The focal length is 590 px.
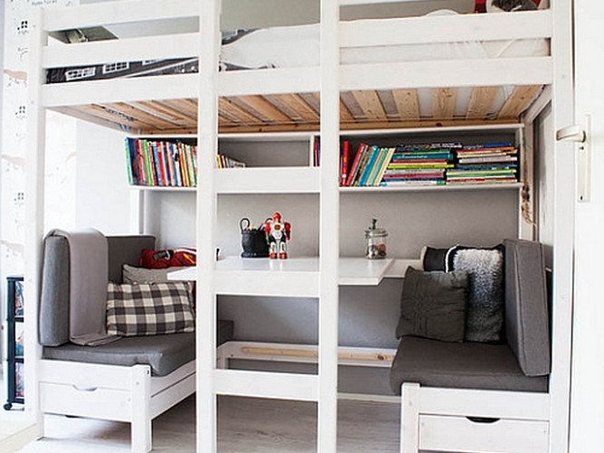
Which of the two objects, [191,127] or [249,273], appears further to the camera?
[191,127]

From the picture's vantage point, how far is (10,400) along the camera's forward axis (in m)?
2.93

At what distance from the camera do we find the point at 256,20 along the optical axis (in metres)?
3.48

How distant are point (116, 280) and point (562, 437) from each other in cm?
217

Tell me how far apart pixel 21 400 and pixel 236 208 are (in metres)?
1.52

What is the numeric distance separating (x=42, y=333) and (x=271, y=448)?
1.07m

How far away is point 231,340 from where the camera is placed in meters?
3.44

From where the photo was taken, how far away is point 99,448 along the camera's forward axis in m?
2.44

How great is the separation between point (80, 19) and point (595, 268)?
217 cm

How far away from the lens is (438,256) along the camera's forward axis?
9.87 ft

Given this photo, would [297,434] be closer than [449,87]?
No

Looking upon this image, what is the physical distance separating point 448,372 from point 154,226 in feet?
6.92

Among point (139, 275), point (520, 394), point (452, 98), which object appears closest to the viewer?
point (520, 394)

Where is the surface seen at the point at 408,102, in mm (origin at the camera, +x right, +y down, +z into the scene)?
(476, -556, 2689)

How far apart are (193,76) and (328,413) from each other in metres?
1.36

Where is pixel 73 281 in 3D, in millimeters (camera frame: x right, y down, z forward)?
(-993, 240, 2557)

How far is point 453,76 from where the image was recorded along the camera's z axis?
2083 mm

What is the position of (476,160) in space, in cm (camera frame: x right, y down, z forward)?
(84, -32, 291)

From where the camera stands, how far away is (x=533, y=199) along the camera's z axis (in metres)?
3.00

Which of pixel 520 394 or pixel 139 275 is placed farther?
pixel 139 275

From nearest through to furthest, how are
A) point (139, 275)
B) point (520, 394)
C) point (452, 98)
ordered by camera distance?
1. point (520, 394)
2. point (452, 98)
3. point (139, 275)

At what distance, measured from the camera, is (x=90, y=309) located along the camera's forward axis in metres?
2.66

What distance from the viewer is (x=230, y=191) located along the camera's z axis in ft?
7.32
